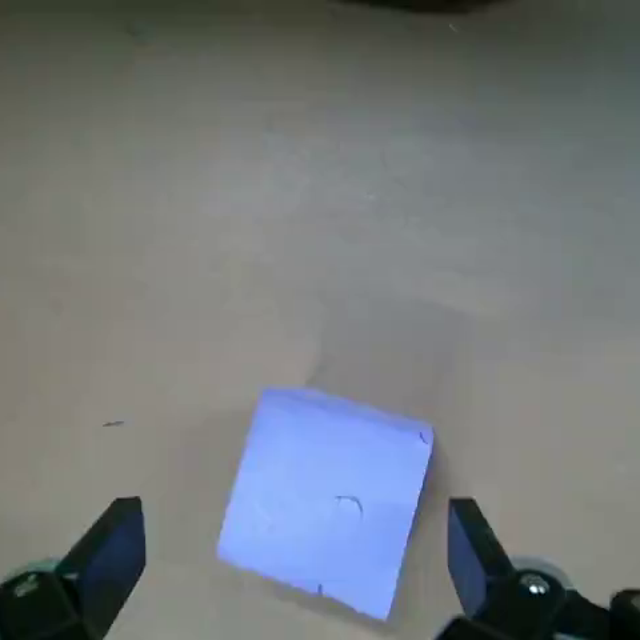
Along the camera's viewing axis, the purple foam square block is 17.2 cm out.
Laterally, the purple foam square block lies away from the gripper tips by 0.9 cm right.
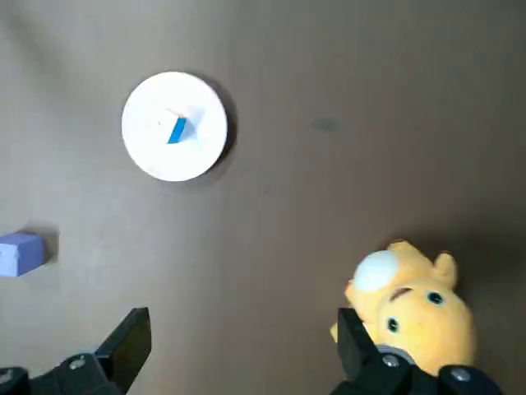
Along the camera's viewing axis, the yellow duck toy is 37.5 cm out.
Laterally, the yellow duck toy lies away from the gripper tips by 18.8 cm right.
